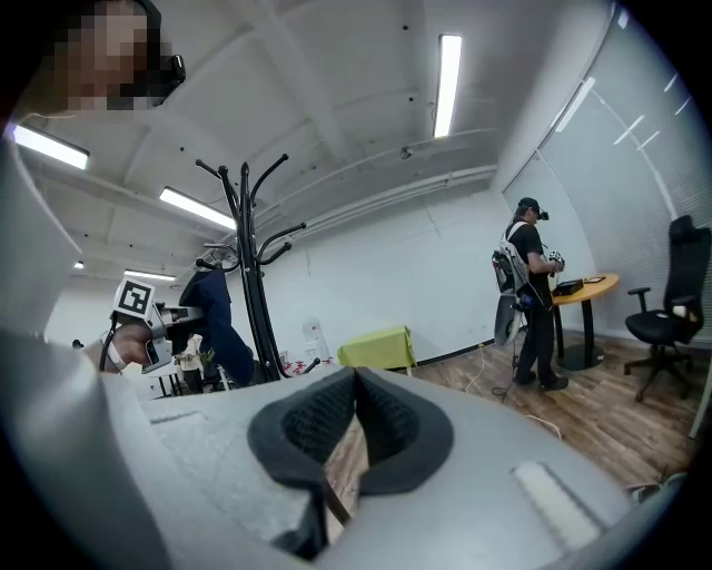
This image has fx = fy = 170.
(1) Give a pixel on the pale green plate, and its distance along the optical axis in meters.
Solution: Not visible
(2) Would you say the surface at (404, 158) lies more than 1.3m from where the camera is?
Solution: Yes
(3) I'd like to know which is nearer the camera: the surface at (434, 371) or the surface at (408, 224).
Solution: The surface at (434, 371)
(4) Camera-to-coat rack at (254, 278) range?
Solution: 0.41m
